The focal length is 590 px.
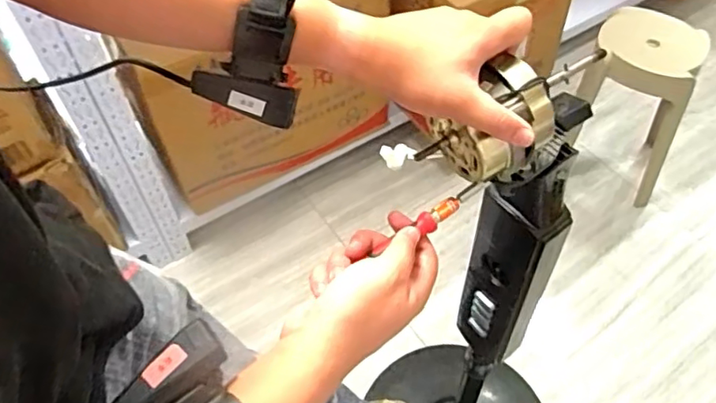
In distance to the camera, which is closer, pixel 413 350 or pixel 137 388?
pixel 137 388

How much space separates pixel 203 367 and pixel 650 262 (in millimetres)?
1496

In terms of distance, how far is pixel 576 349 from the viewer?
1413mm

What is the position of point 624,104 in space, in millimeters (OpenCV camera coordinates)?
(873, -316, 1849)

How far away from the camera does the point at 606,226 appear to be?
163.1 centimetres

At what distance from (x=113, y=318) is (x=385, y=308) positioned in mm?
280

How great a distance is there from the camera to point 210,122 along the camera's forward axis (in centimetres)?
130.0

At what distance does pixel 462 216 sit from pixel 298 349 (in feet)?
4.216

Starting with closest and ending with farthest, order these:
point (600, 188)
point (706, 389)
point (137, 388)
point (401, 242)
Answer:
point (137, 388), point (401, 242), point (706, 389), point (600, 188)

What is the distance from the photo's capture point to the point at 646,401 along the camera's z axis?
1.314 m

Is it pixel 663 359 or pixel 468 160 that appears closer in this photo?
pixel 468 160

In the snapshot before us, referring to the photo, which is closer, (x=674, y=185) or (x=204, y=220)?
(x=204, y=220)

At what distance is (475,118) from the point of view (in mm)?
389

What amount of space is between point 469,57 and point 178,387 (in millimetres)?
274

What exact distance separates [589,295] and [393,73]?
1.303 metres

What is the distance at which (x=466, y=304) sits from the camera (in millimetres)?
807

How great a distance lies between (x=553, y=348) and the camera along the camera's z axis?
140.4cm

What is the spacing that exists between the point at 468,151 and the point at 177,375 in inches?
9.58

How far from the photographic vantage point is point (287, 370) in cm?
34.6

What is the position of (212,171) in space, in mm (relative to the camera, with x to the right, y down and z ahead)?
(-340, -73, 1401)

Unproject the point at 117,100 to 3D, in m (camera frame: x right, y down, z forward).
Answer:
(-0.459, -0.194, 1.150)

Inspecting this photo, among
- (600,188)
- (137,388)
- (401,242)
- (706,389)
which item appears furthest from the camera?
(600,188)

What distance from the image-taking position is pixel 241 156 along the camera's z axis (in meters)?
1.415
